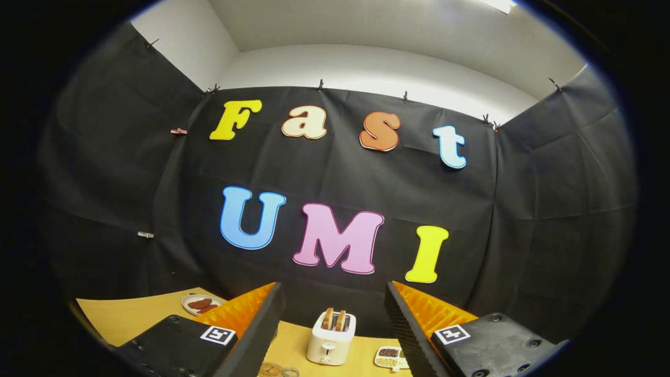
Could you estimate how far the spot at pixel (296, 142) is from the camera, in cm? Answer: 96.2 cm
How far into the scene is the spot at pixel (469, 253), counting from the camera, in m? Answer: 0.730 m
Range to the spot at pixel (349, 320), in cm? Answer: 54.7 cm
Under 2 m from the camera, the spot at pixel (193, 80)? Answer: yes
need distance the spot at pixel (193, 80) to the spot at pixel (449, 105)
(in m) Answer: 1.915 m
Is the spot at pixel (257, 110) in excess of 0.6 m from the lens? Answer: yes
